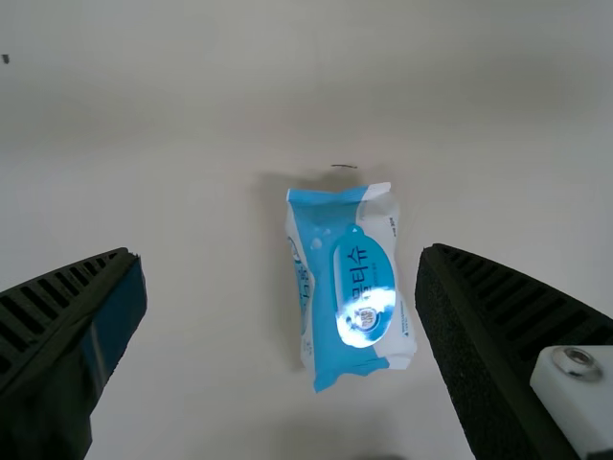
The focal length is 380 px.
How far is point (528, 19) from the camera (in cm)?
38.3
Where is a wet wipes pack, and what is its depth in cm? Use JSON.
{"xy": [356, 328], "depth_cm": 25.3}
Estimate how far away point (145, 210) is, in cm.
27.4
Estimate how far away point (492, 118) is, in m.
0.36
